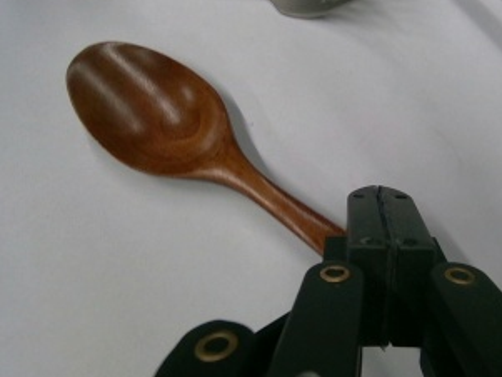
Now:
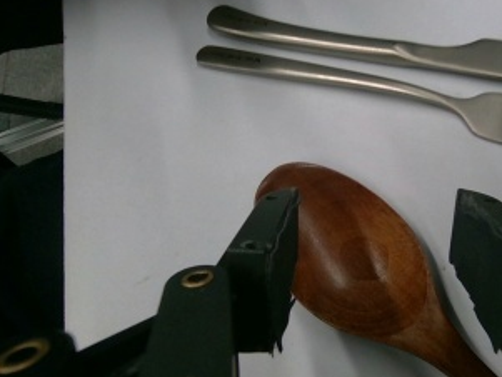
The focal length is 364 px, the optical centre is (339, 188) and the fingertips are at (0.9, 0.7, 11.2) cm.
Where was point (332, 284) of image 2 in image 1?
[151, 146]
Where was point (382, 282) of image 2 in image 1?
[195, 139]
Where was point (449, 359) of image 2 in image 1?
[237, 178]
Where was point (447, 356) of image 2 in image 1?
[236, 176]
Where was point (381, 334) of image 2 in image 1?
[185, 171]
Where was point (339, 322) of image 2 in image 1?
[152, 170]
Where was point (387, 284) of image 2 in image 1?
[198, 139]
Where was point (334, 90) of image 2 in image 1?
out of view
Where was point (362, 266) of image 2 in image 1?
[179, 130]
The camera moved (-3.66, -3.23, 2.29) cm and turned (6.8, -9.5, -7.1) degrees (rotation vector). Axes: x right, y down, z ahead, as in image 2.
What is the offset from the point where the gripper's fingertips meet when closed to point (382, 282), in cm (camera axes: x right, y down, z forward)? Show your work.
Same point in image 1: (195, 139)
Lens distortion: small
With the camera's turn undone = (195, 139) rotated by (-6.8, 9.5, 7.1) degrees = (266, 171)
Parallax in x = 266 - 382 = -116 px
Pixels from centre = 266 - 339 = -73 px
Depth = (focal length * move right - pixels from centre * move ahead) / parallax = (364 * (-3.66) - (-73) * 2.29) / (-116) = (-1332.24 - (-167.17)) / (-116) = -1165.07 / (-116) = 10.0 cm
Right of the camera = (x - centre x) * depth / focal length = (382 - 339) * 10.0 / 364 = 1.2 cm
Down from the camera = (y - centre y) * depth / focal length = (282 - 188) * 10.0 / 364 = 2.6 cm
From the fingertips = (right, down, depth) - fingertips = (1.2, 2.6, 10.0) - (0.9, 0.7, 11.2) = (0.3, 1.9, -1.2) cm
If I closed now, would that point be between the fingertips? maybe
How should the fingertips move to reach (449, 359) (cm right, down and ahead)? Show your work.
Same point in image 1: (237, 178)
Lens distortion: small
With the camera's turn undone = (237, 178) rotated by (-6.8, 9.5, 7.1) degrees = (299, 212)
Parallax in x = 299 - 449 = -150 px
Pixels from centre = 299 - 339 = -40 px
Depth = (focal length * move right - pixels from centre * move ahead) / parallax = (364 * (-3.66) - (-40) * 2.29) / (-150) = (-1332.24 - (-91.6)) / (-150) = -1240.64 / (-150) = 8.3 cm
Right of the camera = (x - centre x) * depth / focal length = (449 - 339) * 8.3 / 364 = 2.5 cm
Down from the camera = (y - centre y) * depth / focal length = (359 - 188) * 8.3 / 364 = 3.9 cm
From the fingertips = (right, down, depth) - fingertips = (2.5, 3.9, 8.3) - (0.9, 0.7, 11.2) = (1.6, 3.2, -2.9) cm
If I closed now, would that point be between the fingertips? no
